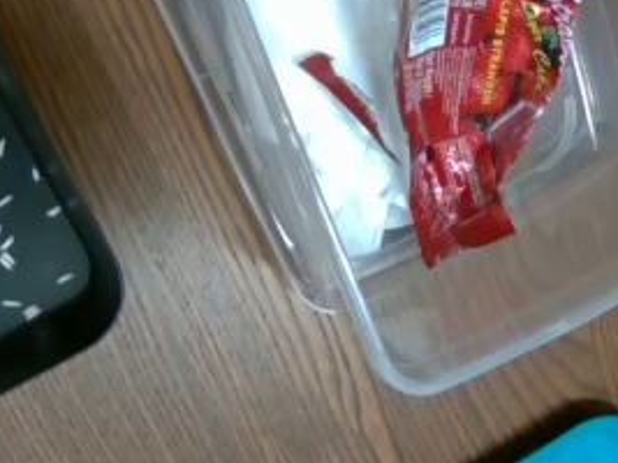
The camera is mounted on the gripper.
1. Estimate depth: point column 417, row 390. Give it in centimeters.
25.2 centimeters.
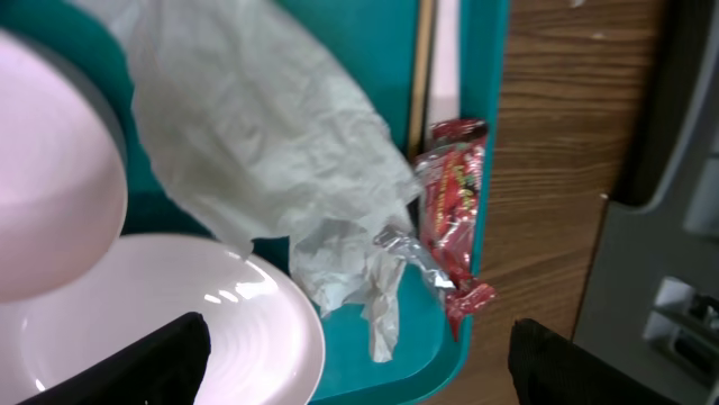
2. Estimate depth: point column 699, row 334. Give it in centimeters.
23.5 centimeters.
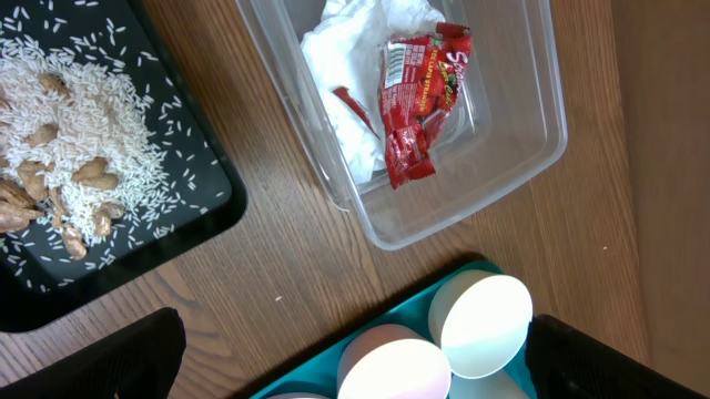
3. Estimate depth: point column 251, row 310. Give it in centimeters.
33.5 centimeters.
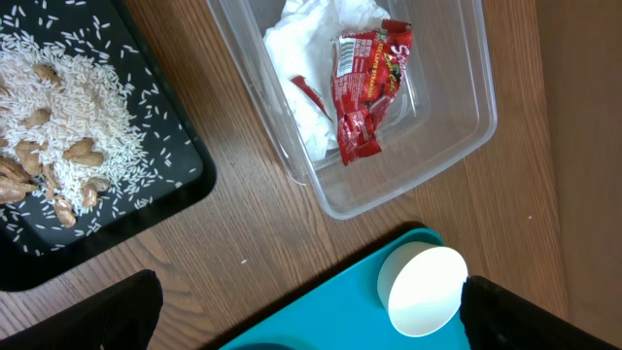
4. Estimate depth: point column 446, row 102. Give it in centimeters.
34.0 centimeters.
